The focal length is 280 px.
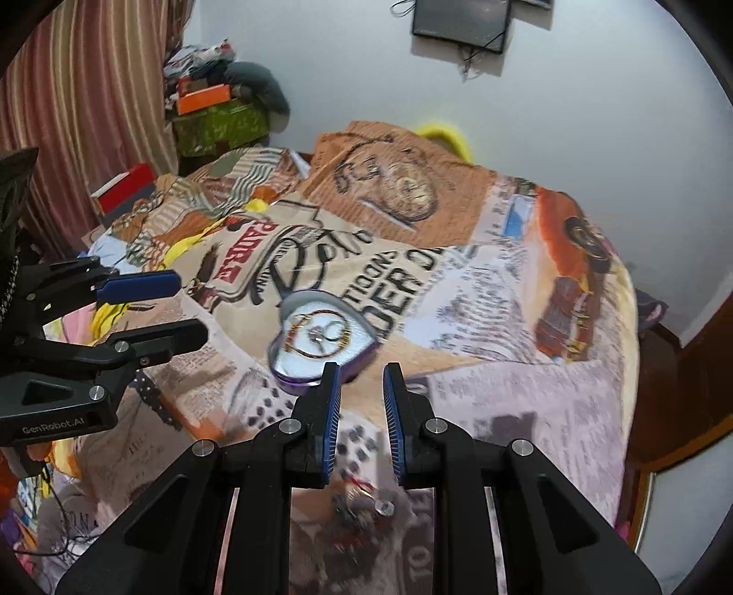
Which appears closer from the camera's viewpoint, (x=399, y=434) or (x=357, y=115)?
(x=399, y=434)

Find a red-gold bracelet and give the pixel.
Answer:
(319,332)

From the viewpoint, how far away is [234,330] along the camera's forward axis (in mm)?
287

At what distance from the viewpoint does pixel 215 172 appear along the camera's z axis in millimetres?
921

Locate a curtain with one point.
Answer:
(92, 92)

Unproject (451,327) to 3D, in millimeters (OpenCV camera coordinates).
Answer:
(102, 27, 295)

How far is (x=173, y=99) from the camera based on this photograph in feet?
3.355

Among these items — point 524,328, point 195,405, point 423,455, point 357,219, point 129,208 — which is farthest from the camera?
point 129,208

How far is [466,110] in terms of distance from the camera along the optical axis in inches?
39.39

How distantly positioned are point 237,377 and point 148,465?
0.129 meters

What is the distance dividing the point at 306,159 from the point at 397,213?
0.563 meters

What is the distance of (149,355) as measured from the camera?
0.103 meters

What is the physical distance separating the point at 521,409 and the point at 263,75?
1691 mm

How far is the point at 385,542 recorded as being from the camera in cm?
13.9

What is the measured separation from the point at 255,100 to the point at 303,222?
1.318m

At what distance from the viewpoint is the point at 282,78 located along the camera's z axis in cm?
121.1

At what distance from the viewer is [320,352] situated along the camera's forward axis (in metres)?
0.253

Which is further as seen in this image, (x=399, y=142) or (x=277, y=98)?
(x=277, y=98)

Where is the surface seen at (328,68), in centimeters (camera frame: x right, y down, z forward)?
(-14.8, -121.7, 109.2)
